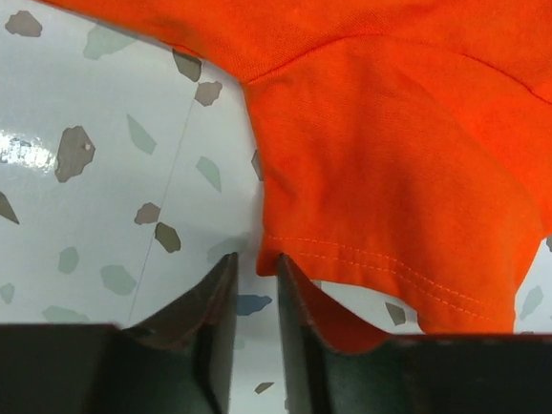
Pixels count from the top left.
What forward advance puts the fingertips level with the orange cloth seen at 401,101? (in millimeters)
=> 36
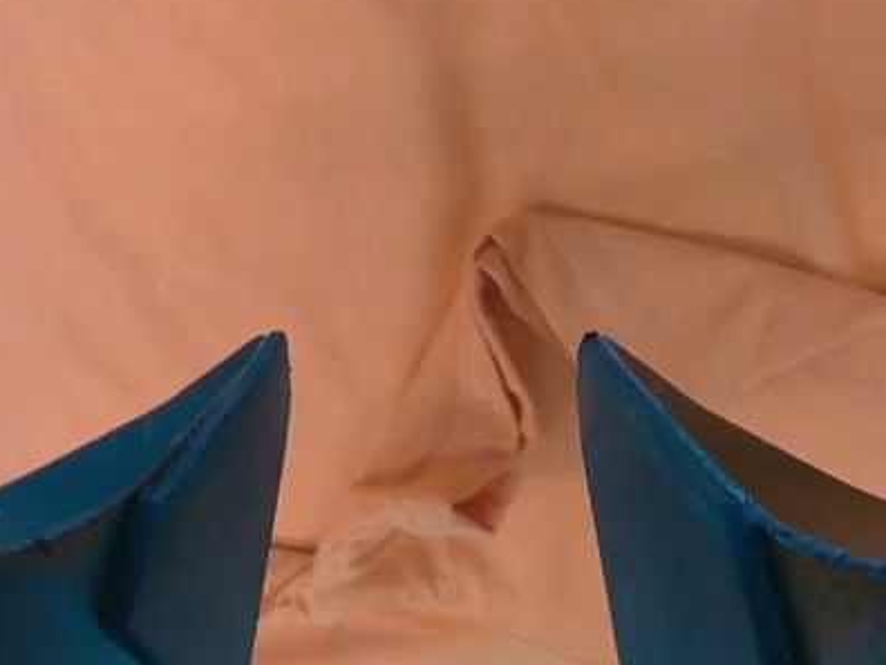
What forward advance puts the fingertips level with the cloth seen at 437,39? (in millimeters)
=> 89
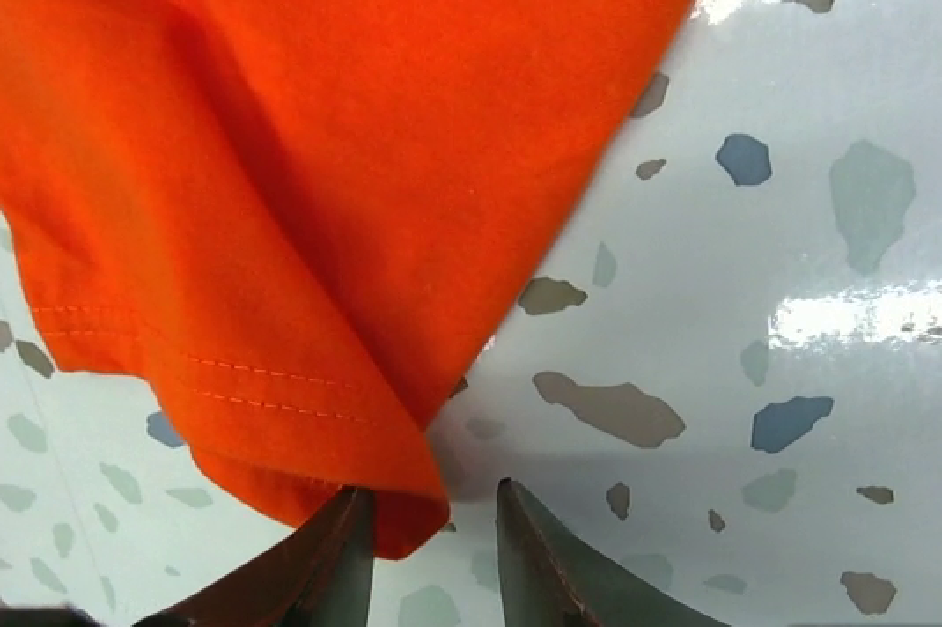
What forward advance puts the fingertips level with the orange cloth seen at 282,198? (in millimeters)
=> 44
